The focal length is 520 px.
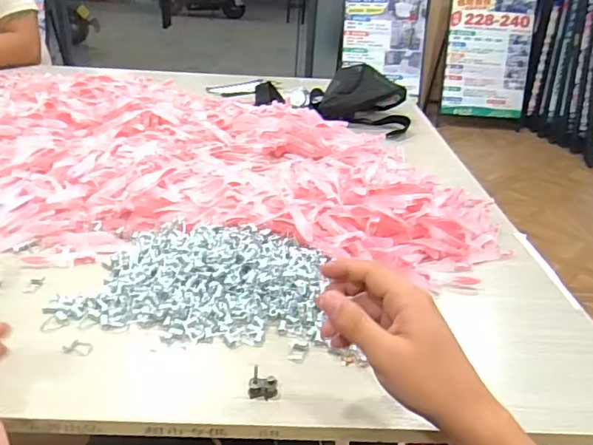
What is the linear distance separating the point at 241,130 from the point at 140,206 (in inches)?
11.83

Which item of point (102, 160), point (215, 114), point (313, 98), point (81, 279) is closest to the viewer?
point (81, 279)

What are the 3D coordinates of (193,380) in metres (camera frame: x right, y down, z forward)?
(-0.087, 0.134, 0.443)

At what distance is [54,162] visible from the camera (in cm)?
70.3

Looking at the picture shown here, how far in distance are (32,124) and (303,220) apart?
51.4 centimetres

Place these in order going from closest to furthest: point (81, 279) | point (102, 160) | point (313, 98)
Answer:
1. point (81, 279)
2. point (102, 160)
3. point (313, 98)

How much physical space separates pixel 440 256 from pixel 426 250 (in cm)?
1.9

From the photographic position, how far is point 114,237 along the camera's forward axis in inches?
24.40

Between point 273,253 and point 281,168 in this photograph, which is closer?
point 273,253

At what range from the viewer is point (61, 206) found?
64.0cm

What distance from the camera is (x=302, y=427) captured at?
0.409 meters

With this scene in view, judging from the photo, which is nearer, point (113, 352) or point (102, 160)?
point (113, 352)

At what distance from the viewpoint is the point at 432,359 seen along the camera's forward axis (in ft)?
1.066

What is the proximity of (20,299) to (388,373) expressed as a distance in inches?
15.05

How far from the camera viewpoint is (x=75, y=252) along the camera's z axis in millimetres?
591

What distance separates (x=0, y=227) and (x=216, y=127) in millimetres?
410

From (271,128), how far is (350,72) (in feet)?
1.247

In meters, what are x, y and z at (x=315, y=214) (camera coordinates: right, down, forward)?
(0.022, -0.009, 0.600)

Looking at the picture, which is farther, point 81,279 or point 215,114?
point 215,114

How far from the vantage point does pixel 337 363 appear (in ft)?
1.540

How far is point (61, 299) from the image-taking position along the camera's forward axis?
1.668 ft

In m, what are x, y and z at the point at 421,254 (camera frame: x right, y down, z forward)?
(0.151, 0.039, 0.632)

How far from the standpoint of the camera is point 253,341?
0.481 metres
